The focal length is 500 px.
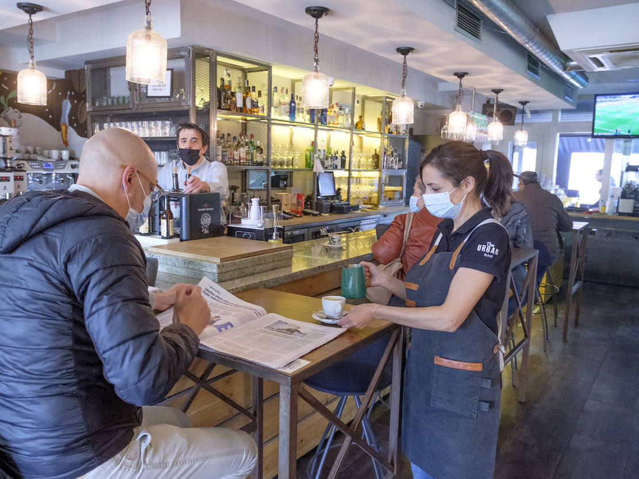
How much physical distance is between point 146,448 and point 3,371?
1.35 ft

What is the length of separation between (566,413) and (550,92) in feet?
17.8

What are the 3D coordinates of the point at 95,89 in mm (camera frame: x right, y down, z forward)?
(-2442, -1639, 5460)

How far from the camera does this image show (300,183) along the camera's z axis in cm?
705

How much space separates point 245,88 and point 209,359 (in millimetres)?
4532

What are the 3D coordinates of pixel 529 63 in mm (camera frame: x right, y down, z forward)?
(2621, -2199, 6333)

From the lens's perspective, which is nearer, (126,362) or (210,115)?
(126,362)

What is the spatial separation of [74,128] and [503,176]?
5.51m

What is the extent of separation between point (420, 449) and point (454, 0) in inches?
145

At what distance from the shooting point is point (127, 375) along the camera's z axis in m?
1.15

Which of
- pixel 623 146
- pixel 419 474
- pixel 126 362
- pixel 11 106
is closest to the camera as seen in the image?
pixel 126 362

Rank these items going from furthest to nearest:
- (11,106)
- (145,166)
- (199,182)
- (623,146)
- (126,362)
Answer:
(623,146) > (11,106) > (199,182) > (145,166) > (126,362)

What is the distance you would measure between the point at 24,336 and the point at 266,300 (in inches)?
41.2

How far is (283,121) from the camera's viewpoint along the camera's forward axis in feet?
19.6

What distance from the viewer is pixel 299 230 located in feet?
18.5

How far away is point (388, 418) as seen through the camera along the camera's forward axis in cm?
330

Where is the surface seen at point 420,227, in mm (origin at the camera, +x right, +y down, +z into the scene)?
(589, -72, 2956)

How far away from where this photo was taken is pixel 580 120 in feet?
30.3

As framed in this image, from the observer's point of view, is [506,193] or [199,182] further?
[199,182]

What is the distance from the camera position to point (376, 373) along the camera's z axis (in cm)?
182

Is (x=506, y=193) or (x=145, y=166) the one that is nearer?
(x=145, y=166)

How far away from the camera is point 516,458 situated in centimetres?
287

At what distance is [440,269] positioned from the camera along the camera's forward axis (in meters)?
1.83
